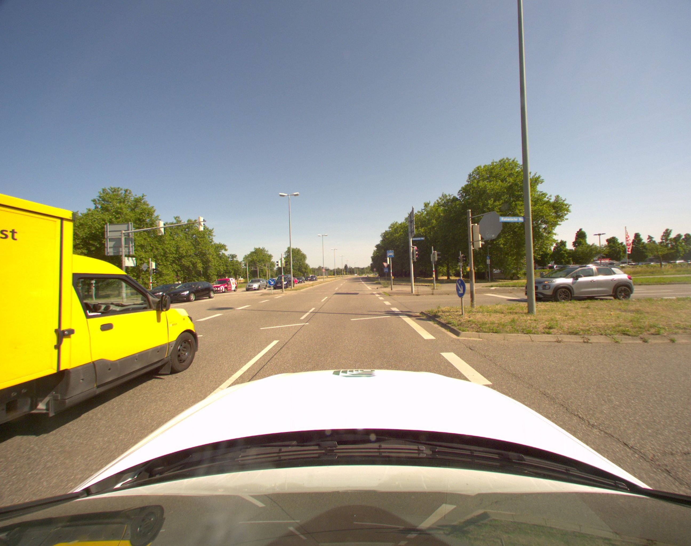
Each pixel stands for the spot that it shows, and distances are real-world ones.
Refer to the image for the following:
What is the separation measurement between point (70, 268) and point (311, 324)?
573 cm

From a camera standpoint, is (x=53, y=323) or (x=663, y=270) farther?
(x=663, y=270)

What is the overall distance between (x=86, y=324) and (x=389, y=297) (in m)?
14.7

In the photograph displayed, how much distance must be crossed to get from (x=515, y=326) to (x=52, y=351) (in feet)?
25.4

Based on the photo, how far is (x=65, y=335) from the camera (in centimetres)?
249

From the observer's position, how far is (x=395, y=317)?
346 inches

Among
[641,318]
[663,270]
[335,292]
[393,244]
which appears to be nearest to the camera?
[641,318]

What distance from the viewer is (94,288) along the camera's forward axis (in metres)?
3.01

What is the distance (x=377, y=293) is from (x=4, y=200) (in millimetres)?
18572

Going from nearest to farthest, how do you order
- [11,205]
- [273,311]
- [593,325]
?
1. [11,205]
2. [593,325]
3. [273,311]

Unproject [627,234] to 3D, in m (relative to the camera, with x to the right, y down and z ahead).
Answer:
(43.39, -5.77, 40.42)

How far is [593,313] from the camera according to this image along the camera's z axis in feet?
24.9

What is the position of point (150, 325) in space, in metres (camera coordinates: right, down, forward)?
(-2.74, 0.73, 3.55)

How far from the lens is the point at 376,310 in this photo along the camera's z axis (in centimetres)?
1064

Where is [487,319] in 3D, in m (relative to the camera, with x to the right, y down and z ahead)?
(3.82, 1.33, 7.22)

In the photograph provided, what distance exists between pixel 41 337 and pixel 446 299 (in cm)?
1429

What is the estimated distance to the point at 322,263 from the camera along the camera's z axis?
56805 mm

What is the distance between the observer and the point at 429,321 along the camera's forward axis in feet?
26.1

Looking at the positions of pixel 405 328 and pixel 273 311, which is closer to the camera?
pixel 405 328

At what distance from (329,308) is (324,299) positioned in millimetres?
4646

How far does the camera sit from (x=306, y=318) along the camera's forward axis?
898cm

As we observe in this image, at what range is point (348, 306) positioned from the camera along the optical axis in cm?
1236

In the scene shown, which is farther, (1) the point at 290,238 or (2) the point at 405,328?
(1) the point at 290,238
